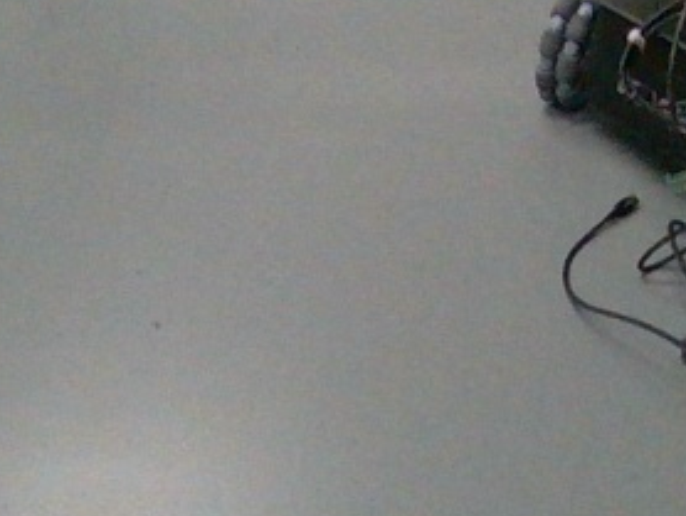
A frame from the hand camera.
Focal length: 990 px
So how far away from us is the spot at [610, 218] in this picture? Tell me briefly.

About 40.0 in.

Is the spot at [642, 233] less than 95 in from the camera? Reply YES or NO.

YES

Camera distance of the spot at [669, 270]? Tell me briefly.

I'd say 37.7 in.

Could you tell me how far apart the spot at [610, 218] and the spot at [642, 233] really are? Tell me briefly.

My estimate is 1.3 in.

